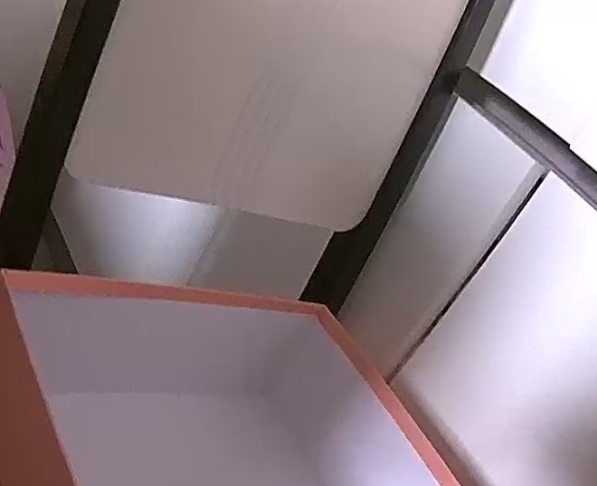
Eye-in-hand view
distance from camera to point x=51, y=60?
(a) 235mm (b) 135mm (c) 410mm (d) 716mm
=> (c)
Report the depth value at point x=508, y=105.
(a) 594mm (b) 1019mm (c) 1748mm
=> (a)
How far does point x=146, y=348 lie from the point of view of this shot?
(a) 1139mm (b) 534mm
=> (b)
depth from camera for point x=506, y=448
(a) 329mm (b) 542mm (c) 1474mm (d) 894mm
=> (b)
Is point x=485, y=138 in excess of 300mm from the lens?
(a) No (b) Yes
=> (b)
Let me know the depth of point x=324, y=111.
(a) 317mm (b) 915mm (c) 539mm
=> (c)
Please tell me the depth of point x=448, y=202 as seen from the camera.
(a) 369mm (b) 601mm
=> (b)
